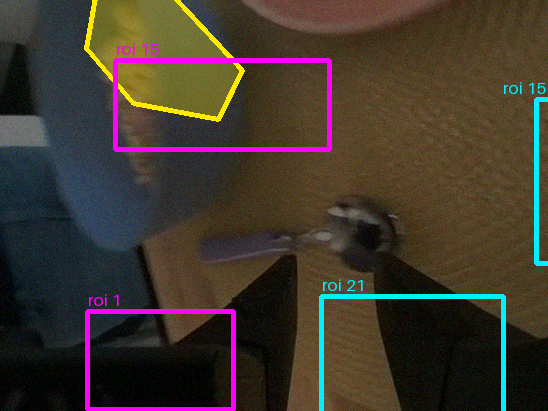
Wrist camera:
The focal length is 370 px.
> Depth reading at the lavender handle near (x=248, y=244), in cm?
22.6 centimeters
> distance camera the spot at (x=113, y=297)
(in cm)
75.1 centimeters
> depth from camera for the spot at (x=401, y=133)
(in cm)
14.9 centimeters
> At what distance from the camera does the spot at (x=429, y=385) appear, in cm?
6.6 centimeters
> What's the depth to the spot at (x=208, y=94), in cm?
16.1 centimeters
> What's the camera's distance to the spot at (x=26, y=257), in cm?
65.3 centimeters
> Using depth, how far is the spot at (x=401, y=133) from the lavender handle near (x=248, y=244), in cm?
11.6 centimeters
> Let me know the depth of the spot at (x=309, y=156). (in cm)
18.7 centimeters
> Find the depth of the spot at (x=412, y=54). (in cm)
13.9 centimeters
